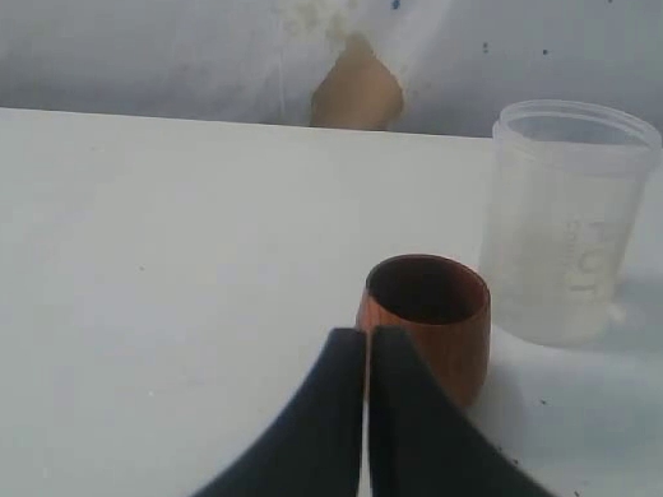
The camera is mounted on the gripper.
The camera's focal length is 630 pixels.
Suppose the frosted cup near column 573, row 162 is rotated so it points at the brown cup near column 431, row 296. Does it then point left or right in the camera's view?
Answer:
Left
Which way, right or left in the image, would the frosted cup near column 573, row 162 be shoved if the brown cup near column 431, row 296 were pushed straight into it?
Answer:
Right
